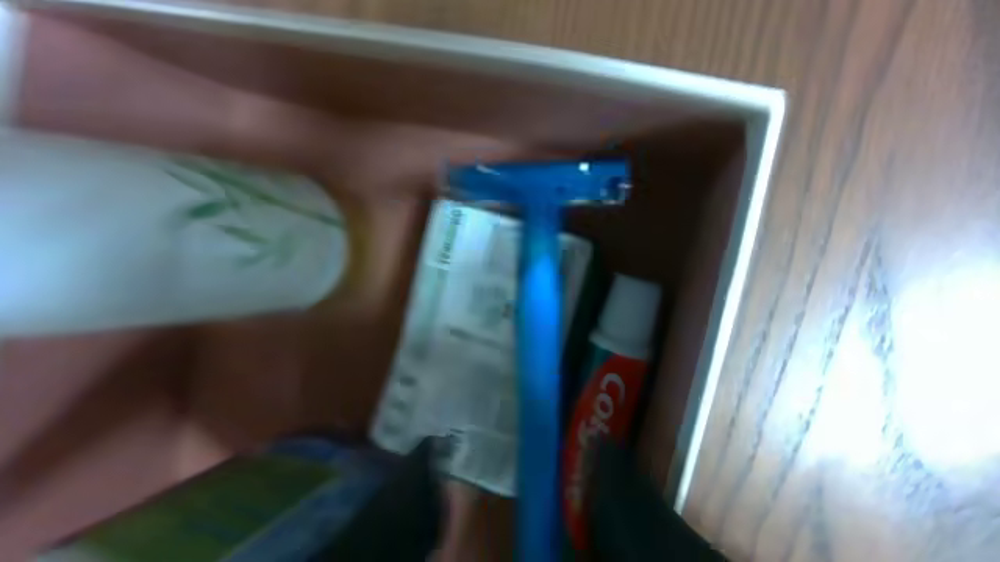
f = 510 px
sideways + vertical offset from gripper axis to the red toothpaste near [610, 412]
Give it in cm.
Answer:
Right 3.1 cm / down 2.3 cm
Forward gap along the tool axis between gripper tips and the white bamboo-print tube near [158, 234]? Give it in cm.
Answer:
~3.8 cm
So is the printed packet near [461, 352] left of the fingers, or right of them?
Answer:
Left
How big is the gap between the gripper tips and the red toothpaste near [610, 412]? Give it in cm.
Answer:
~5.6 cm
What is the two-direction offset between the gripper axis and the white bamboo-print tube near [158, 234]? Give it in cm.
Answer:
Left 7.9 cm / up 3.1 cm
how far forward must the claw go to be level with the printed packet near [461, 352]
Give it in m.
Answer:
~0.062 m
